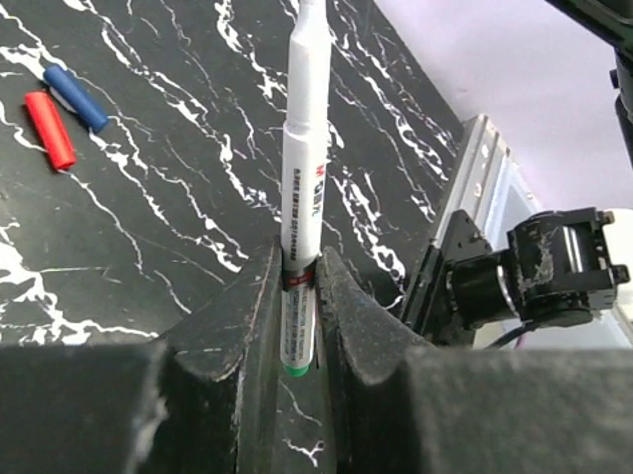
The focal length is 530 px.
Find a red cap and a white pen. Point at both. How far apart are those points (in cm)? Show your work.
Red cap: pixel (39, 103), depth ≈ 27.5 cm
White pen: pixel (309, 63), depth ≈ 10.0 cm
Offset across the image ≈ 14.3 cm
Depth offset = 27.5 − 10.0 = 17.5 cm
Straight-line distance = √(offset across the image² + depth offset²) = √(14.3² + 17.5²) = 22.6 cm
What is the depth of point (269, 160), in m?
0.395
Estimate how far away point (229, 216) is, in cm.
35.0
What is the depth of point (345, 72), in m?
0.508
